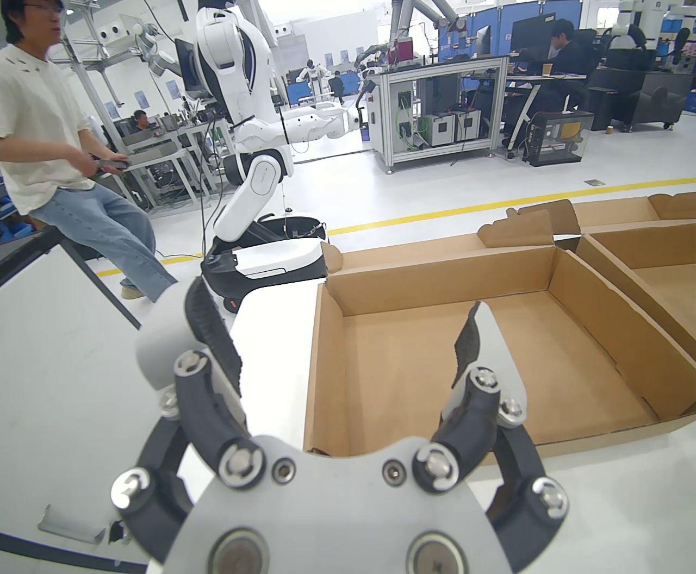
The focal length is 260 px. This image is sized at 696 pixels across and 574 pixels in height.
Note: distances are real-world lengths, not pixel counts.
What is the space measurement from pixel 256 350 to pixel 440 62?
11.277 feet

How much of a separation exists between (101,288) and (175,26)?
4794 millimetres

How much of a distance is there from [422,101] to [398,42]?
0.63 metres

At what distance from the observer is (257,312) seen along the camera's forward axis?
1.411ft

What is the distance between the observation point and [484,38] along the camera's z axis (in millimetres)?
2562

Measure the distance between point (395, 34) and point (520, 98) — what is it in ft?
4.84

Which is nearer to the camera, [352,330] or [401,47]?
[352,330]

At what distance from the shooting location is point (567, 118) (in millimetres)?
2241

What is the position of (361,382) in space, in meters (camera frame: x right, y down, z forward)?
(0.026, 0.105, 0.296)

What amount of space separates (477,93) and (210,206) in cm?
336.2

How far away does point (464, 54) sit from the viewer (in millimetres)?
2633

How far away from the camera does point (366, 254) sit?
0.59 meters

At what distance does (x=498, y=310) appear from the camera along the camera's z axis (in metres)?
0.34

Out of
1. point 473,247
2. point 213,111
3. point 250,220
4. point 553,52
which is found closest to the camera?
point 473,247

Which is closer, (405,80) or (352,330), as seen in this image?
(352,330)

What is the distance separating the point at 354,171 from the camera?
10.323 ft

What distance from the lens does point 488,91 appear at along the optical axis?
265.8 centimetres

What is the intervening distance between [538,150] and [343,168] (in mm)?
2090

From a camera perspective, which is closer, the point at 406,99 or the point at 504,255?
the point at 504,255

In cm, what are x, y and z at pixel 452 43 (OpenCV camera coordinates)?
(131.8, -289.0, 283.3)

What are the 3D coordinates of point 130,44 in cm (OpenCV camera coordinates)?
(-270.3, -318.5, 299.1)

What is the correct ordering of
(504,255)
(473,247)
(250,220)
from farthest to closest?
1. (250,220)
2. (473,247)
3. (504,255)

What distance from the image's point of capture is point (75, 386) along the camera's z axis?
372mm
